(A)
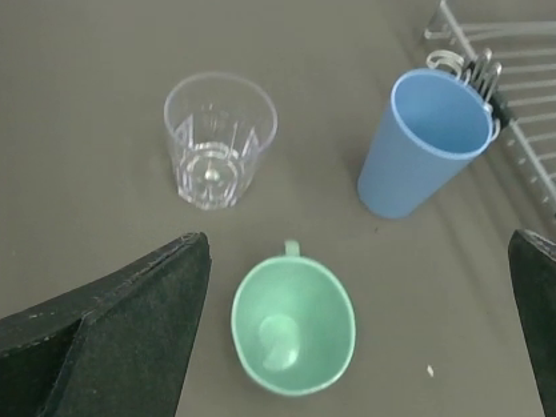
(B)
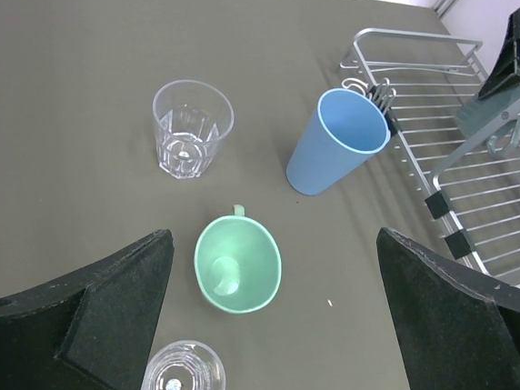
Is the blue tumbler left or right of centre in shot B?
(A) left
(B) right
B
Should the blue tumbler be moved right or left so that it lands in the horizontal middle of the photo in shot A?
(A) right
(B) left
B
